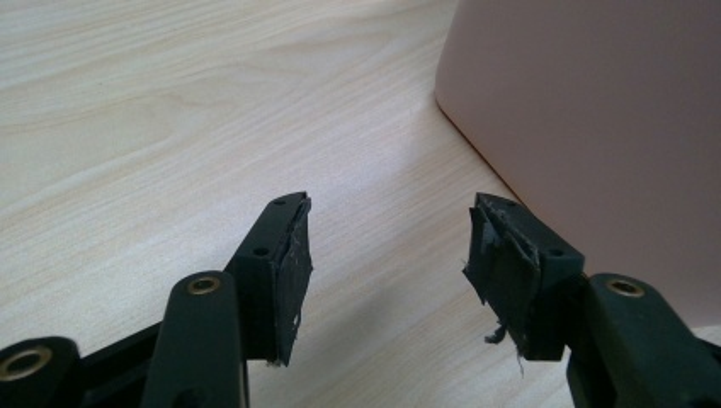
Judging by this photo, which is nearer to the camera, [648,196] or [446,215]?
[648,196]

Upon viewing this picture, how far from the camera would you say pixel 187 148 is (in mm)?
162

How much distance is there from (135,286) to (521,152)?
0.155 metres

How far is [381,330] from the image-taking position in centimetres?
13.5

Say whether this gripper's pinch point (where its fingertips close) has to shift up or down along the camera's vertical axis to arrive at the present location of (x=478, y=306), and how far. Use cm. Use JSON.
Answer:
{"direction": "down", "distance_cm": 3.2}

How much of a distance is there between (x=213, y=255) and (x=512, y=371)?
0.391 ft

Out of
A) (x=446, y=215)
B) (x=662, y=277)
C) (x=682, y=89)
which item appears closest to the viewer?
(x=682, y=89)

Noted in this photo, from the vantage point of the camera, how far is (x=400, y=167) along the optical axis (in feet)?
0.546

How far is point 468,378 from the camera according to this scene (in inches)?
5.14

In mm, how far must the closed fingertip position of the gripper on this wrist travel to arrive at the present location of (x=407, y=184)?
53

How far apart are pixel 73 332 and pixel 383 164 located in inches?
5.20

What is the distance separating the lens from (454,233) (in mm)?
155

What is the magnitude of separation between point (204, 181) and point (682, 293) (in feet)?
0.577

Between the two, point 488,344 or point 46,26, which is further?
point 46,26

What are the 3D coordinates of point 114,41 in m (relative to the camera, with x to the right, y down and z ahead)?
(-0.124, -0.082, 0.185)

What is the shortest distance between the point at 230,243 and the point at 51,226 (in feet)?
0.225

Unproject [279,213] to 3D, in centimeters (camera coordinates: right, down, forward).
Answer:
(-2.0, 0.2, 9.2)

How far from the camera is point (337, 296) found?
5.49 inches

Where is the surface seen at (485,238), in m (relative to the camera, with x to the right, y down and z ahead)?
(0.032, 0.009, 0.095)

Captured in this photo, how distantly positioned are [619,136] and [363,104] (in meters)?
0.109

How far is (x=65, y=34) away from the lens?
0.184 metres

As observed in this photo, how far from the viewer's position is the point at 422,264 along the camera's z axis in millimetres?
148

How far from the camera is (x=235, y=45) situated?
0.625ft

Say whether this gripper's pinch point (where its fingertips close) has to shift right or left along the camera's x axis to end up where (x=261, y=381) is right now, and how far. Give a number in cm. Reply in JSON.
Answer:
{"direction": "left", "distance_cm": 4.3}

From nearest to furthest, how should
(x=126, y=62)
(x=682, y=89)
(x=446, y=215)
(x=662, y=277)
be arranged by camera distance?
(x=682, y=89)
(x=662, y=277)
(x=446, y=215)
(x=126, y=62)

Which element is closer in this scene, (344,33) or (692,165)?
(692,165)

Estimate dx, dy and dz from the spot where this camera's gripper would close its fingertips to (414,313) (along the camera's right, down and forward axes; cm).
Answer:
(1.1, 3.4, 2.5)
